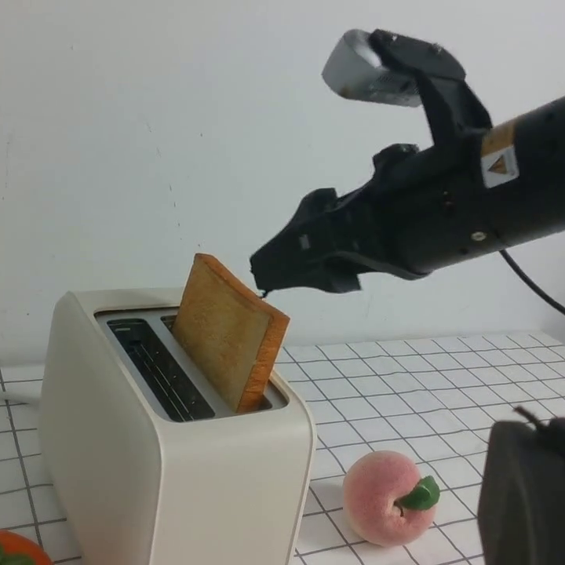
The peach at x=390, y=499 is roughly 7.7 centimeters across.
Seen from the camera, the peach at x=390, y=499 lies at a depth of 58.3 centimeters.
